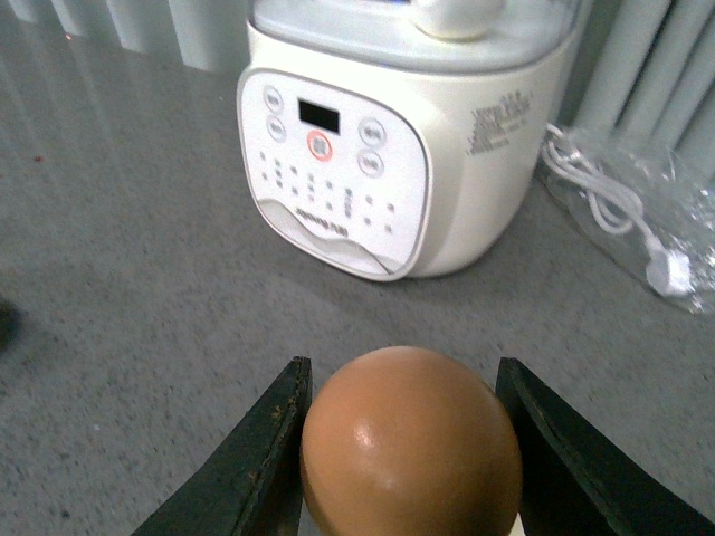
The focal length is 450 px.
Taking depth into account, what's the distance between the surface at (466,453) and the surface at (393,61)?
8.3 in
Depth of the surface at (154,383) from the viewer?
11.0 in
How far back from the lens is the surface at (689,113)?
15.9 in
